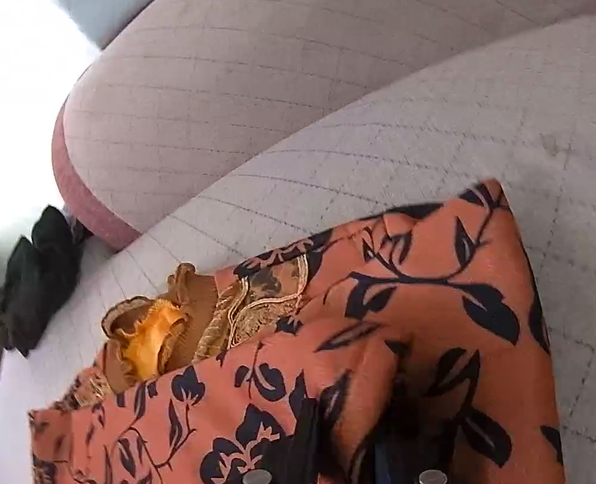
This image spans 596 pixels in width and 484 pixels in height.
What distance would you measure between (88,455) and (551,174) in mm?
384

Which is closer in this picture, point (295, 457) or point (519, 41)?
point (295, 457)

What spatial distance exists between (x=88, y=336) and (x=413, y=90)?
17.13 inches

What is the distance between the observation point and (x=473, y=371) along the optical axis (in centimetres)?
10.7

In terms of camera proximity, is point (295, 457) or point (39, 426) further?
point (39, 426)

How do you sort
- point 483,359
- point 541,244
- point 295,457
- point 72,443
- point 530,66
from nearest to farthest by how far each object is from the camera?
point 295,457, point 483,359, point 541,244, point 530,66, point 72,443

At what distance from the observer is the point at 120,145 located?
390 mm

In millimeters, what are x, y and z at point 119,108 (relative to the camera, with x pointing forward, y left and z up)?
(371, 209, 163)

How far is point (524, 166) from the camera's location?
0.574ft

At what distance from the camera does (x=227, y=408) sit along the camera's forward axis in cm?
16.7

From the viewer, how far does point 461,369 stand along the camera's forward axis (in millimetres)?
110

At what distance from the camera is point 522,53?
0.240m

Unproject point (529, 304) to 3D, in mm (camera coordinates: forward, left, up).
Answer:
(111, -83, -20)

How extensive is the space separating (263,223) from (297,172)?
5.3 centimetres

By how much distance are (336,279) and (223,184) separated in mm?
230

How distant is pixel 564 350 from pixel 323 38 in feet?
1.043

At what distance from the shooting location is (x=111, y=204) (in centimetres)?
43.6

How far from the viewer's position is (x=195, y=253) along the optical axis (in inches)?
12.65

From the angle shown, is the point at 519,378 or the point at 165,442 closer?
the point at 519,378

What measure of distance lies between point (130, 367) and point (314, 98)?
0.295 metres

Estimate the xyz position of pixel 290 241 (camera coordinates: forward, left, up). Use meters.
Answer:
(0.250, 0.005, 0.001)

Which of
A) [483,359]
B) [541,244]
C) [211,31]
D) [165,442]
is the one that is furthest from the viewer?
[211,31]

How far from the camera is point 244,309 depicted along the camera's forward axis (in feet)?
0.705
